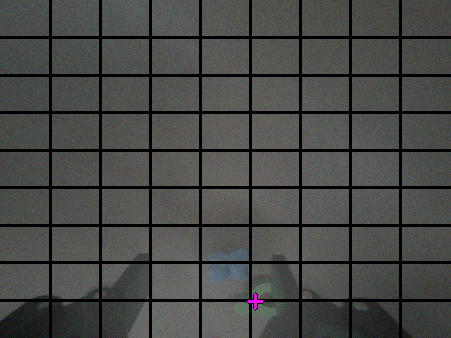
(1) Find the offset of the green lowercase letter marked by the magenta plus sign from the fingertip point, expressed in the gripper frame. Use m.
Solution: Right: 0.027 metres, down: 0.015 metres and back: 0.003 metres.
